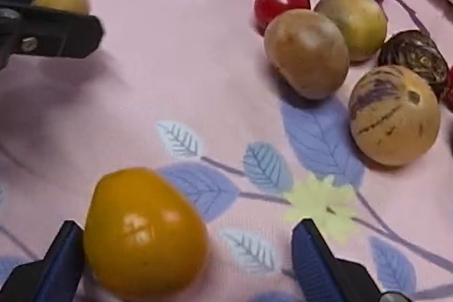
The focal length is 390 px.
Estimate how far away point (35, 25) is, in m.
0.123
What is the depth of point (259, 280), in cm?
12.7
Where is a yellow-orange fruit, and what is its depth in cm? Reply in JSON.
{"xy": [145, 233], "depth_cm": 10.3}
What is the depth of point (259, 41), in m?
0.196
